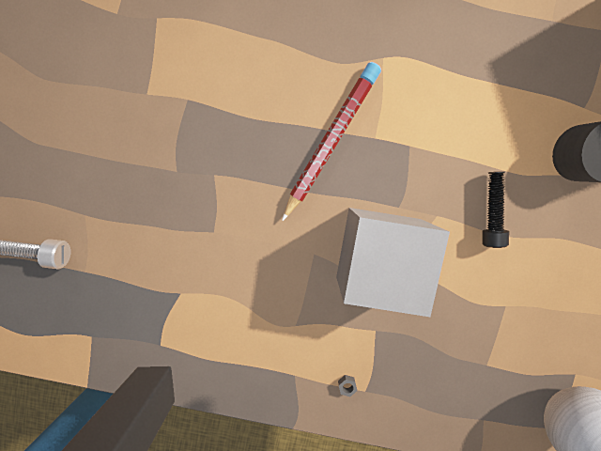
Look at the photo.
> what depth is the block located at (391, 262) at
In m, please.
0.157
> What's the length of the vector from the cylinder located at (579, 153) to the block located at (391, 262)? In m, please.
0.104
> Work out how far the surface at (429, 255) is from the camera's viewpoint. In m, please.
0.156
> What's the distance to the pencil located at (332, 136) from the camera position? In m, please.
0.180
